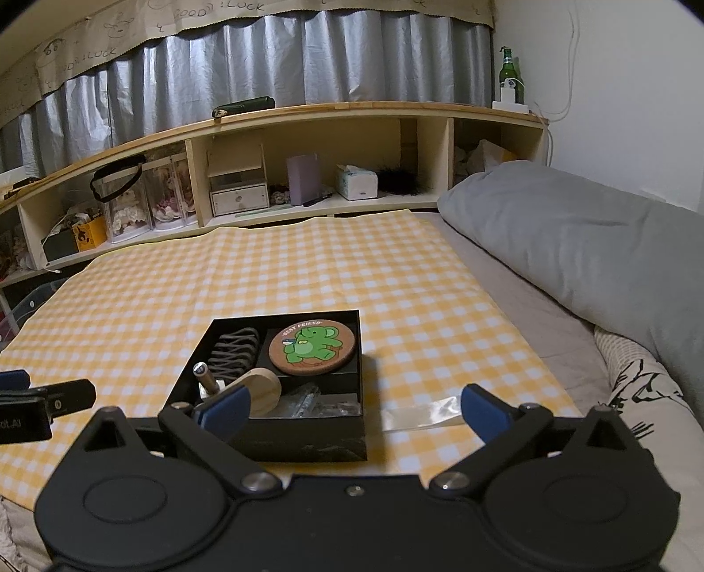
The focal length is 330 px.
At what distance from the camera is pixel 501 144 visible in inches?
42.14

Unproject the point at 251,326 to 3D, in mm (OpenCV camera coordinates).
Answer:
(-132, 52, 419)

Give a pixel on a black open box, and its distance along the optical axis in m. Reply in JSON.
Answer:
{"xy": [302, 443], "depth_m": 0.272}

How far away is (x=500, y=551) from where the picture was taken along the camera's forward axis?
0.034 m

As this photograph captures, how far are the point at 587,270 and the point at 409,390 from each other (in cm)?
34.1

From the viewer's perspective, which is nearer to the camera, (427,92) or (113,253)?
(113,253)

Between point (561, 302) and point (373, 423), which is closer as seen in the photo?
point (373, 423)

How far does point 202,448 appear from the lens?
6.1 centimetres

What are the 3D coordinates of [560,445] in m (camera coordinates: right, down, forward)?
(0.059, 0.044, 0.071)

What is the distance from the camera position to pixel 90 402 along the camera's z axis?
0.152 m

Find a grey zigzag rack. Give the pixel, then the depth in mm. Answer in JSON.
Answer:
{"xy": [231, 346], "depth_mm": 395}

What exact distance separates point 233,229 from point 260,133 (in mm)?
357

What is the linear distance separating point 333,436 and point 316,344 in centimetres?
12.1

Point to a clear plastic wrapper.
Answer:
[422,414]

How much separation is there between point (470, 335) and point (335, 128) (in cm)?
83.4

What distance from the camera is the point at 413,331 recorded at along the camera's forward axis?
0.472 metres

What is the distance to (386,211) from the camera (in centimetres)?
90.8

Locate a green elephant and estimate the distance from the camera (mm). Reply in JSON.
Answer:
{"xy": [312, 348], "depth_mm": 360}

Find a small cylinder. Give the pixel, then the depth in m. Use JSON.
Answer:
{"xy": [205, 374], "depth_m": 0.299}

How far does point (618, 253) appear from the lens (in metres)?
0.387

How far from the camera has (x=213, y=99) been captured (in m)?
0.943

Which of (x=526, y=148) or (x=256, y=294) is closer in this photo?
(x=256, y=294)

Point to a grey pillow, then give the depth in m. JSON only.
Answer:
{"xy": [573, 246], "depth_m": 0.465}
